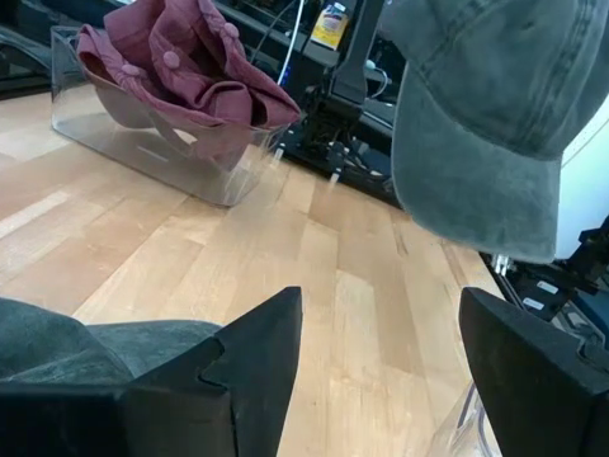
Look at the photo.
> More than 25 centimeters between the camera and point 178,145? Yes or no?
Yes.
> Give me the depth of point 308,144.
76.0 centimeters.
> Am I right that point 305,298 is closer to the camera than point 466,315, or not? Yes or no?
No.
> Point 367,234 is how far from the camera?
62.0 centimeters.
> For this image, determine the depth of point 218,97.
44.2 centimeters.
